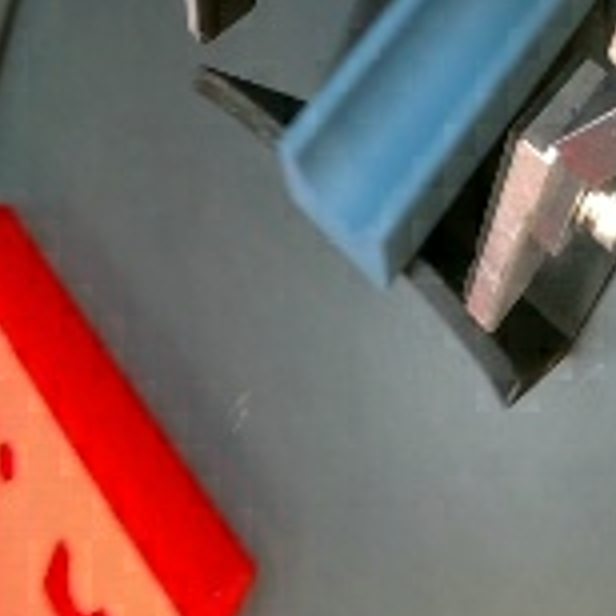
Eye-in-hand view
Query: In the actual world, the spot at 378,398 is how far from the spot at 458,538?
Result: 0.049 meters.
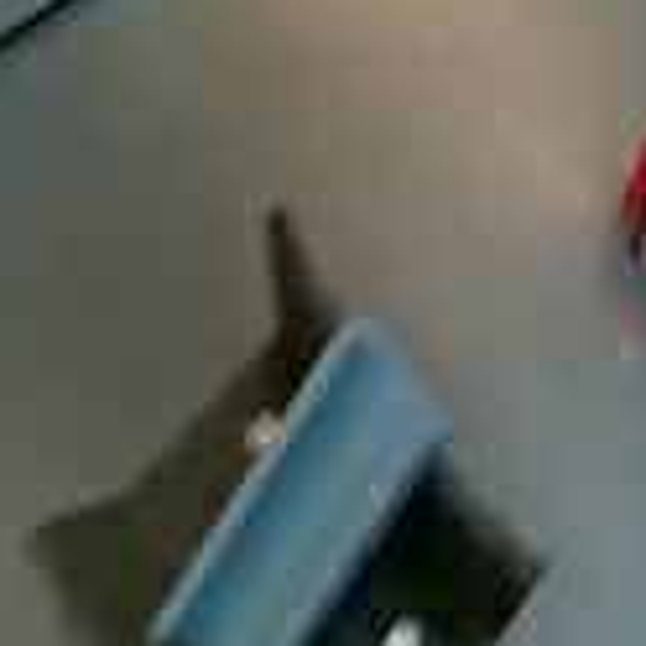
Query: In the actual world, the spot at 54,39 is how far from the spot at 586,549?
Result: 0.287 meters.
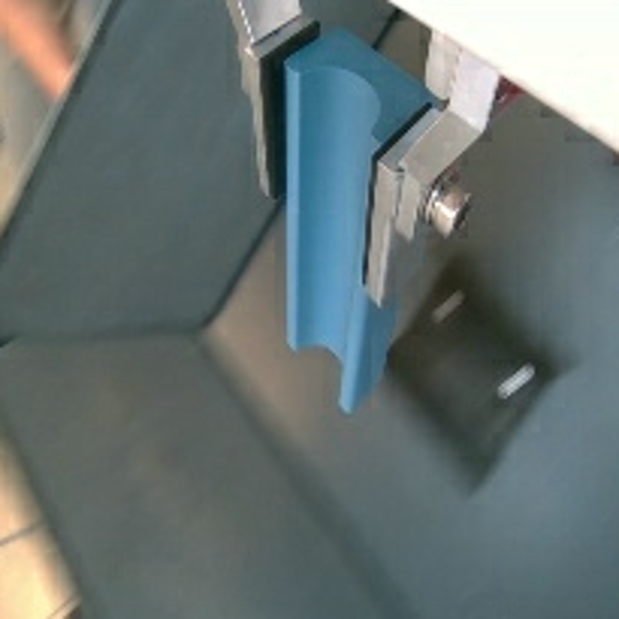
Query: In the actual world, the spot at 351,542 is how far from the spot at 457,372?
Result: 0.162 meters.
